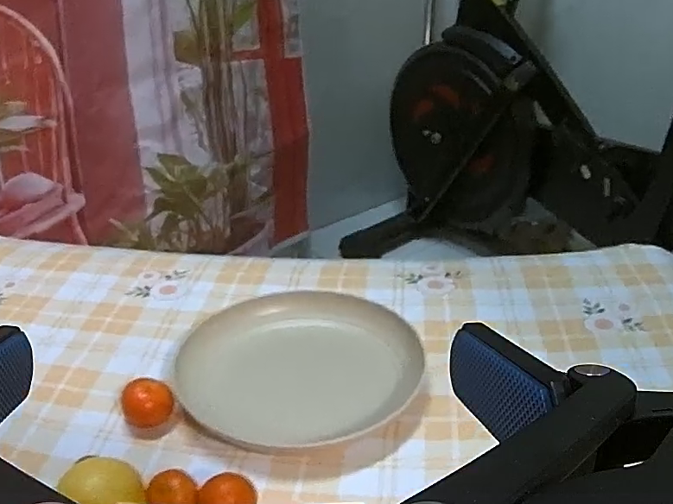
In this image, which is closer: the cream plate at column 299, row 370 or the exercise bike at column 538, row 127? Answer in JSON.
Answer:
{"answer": "cream plate"}
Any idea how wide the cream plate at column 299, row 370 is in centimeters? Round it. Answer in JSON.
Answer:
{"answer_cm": 20}
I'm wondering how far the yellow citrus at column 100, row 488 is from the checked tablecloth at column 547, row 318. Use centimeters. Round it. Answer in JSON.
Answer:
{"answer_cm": 41}
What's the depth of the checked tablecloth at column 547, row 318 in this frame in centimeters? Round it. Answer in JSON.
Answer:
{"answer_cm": 53}
